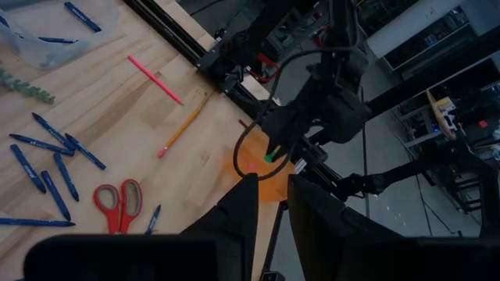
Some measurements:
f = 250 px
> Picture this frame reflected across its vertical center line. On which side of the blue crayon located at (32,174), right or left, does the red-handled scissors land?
Left.
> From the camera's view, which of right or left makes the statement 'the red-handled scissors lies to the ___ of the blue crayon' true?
Right.
